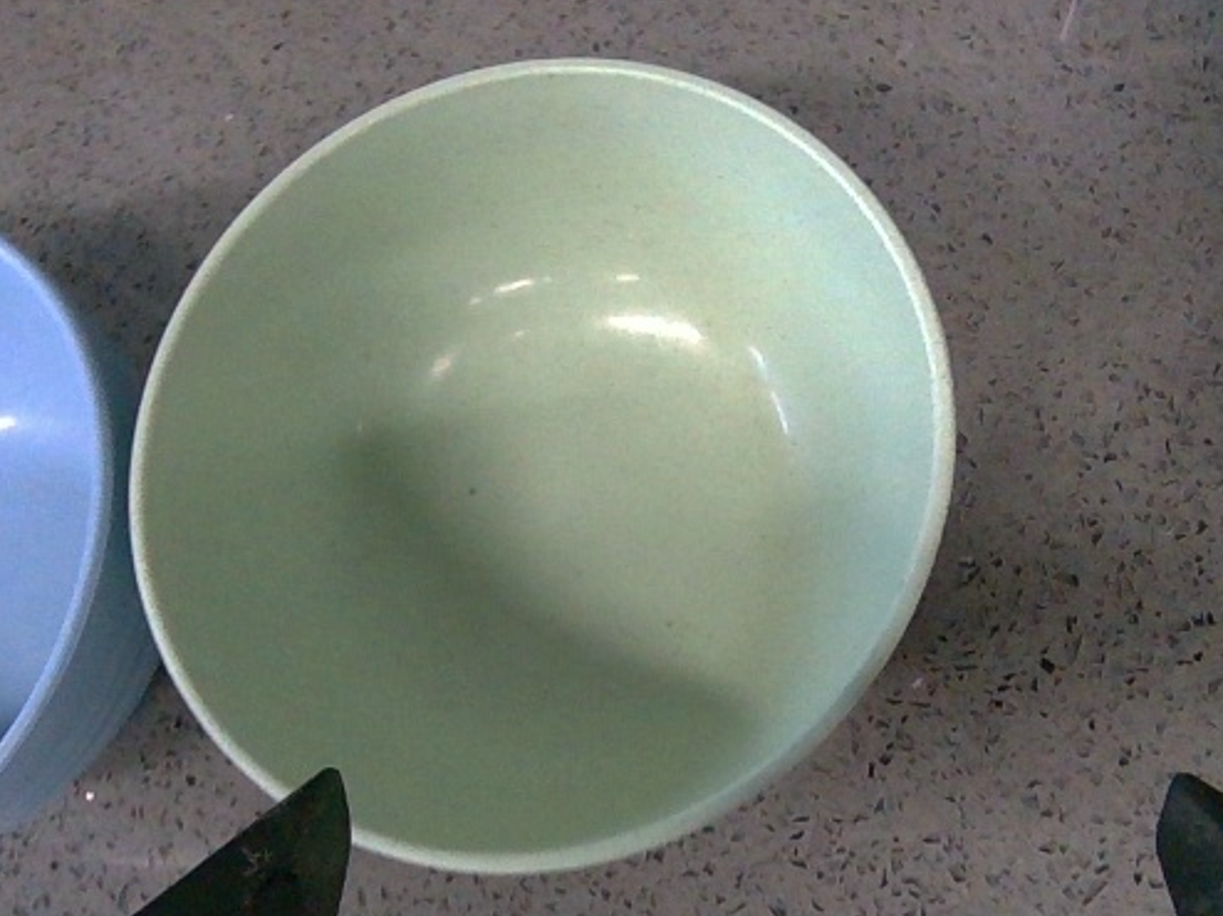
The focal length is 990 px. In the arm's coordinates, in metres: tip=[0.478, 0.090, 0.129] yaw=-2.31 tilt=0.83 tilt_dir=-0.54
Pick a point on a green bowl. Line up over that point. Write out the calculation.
Green bowl: pixel (540, 471)
Going straight down, the gripper lands at: (789, 828)
Error right in the image ≈ -0.050 m
Error up in the image ≈ 0.072 m
Image right, in the arm's axes = (cos(yaw), sin(yaw)) = (cos(-2.31), sin(-2.31)) = (-0.674, -0.739)
Image up, in the arm's axes = (-sin(yaw), cos(yaw)) = (0.739, -0.674)
Move = error right × image right + error up × image up = -0.050 × (-0.674, -0.739) + 0.072 × (0.739, -0.674) = (0.087, -0.012) m
Target = tip + move = (0.478, 0.090) + (0.087, -0.012) = (0.565, 0.078) m
Length of the move = √(0.087² + (-0.012)²) = 0.088 m
Already lined up (within 0.02 m)? 0.088 ≥ 0.02, so no
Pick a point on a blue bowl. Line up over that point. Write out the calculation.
Blue bowl: pixel (8, 657)
Going straight down, the gripper lands at: (789, 828)
Error right in the image ≈ -0.176 m
Error up in the image ≈ 0.036 m
Image right, in the arm's axes = (cos(yaw), sin(yaw)) = (cos(-2.31), sin(-2.31)) = (-0.674, -0.739)
Image up, in the arm's axes = (-sin(yaw), cos(yaw)) = (0.739, -0.674)
Move = error right × image right + error up × image up = -0.176 × (-0.674, -0.739) + 0.036 × (0.739, -0.674) = (0.145, 0.106) m
Target = tip + move = (0.478, 0.090) + (0.145, 0.106) = (0.623, 0.196) m
Length of the move = √(0.145² + 0.106²) = 0.180 m
Already lined up (within 0.02 m)? 0.180 ≥ 0.02, so no
